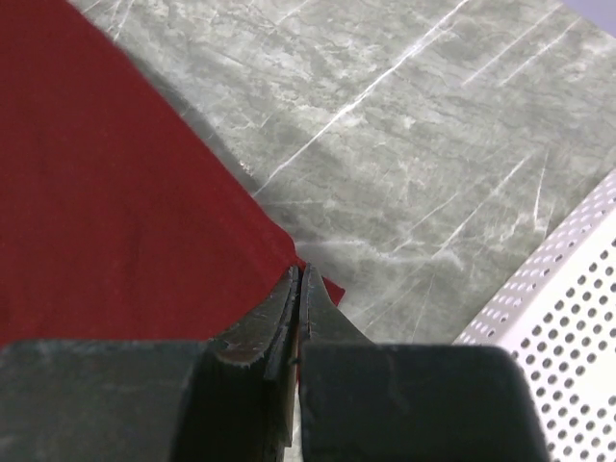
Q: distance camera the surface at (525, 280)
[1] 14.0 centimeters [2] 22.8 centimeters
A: [2] 22.8 centimeters
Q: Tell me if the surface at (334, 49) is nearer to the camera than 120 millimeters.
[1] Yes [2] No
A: [2] No
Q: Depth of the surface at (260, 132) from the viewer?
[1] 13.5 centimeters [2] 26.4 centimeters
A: [2] 26.4 centimeters
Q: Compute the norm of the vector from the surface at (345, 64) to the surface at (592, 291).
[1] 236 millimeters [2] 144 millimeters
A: [1] 236 millimeters
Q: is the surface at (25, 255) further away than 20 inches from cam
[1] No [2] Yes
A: [1] No
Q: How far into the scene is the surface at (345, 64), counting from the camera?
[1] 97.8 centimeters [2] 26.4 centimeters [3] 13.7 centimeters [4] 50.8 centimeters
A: [2] 26.4 centimeters
